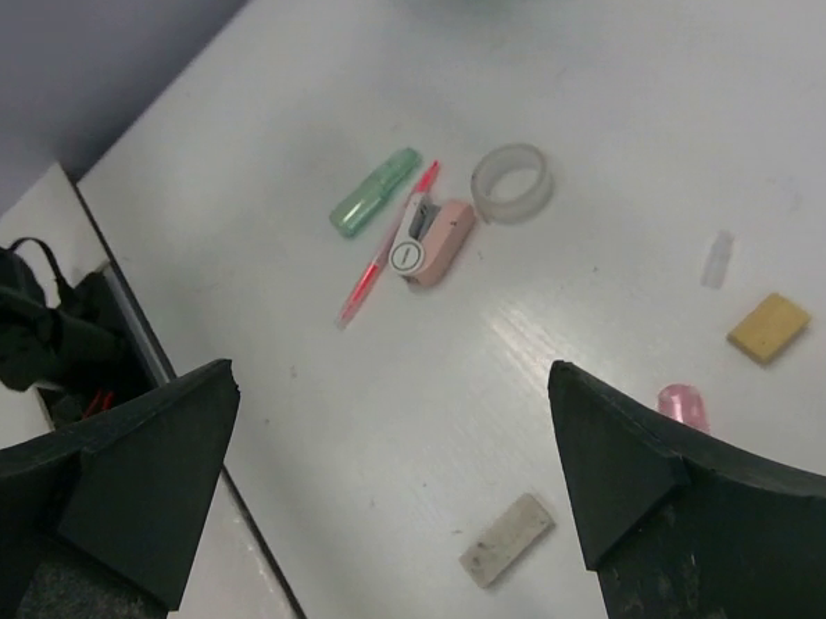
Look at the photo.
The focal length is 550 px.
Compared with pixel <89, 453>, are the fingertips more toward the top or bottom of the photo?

The fingertips are closer to the top edge than pixel <89, 453>.

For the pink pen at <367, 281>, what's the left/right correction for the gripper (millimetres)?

28 millimetres left to line up with the pink pen at <367, 281>.

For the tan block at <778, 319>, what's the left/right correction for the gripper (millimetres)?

196 millimetres right to line up with the tan block at <778, 319>.

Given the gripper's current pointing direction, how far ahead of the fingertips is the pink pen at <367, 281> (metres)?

0.190 metres along the approach axis.

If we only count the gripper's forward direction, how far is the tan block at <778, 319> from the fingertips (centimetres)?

Roughly 9.5 centimetres.

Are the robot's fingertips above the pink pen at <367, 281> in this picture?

No.

